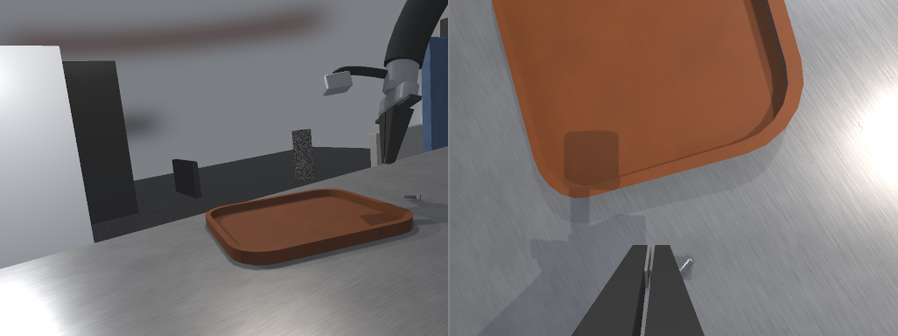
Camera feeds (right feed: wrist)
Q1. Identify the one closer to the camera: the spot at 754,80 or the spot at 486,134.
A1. spot at 754,80

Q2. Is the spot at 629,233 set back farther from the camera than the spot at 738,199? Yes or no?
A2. Yes.

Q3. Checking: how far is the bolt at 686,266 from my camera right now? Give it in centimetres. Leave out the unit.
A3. 17.3

